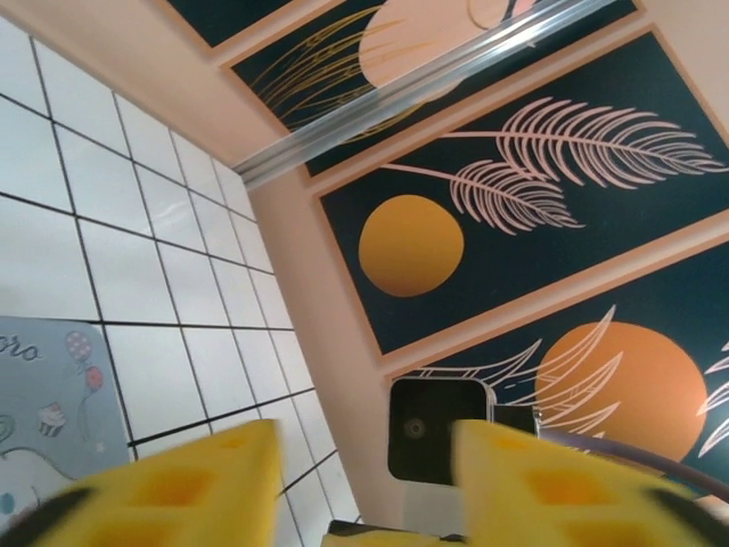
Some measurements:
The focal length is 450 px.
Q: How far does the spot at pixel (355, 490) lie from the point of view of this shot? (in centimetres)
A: About 69.7 cm.
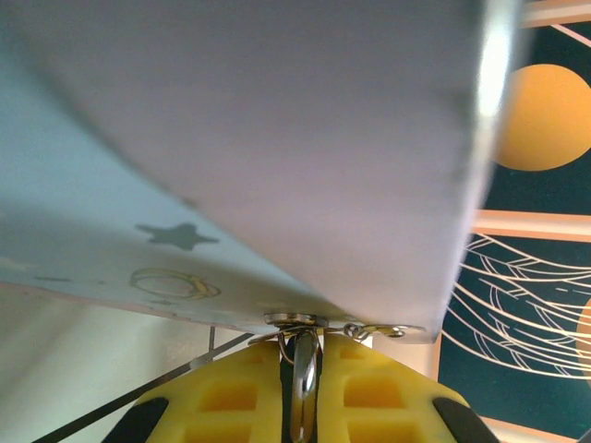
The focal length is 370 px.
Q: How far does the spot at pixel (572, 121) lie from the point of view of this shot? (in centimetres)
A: About 57.5 cm.
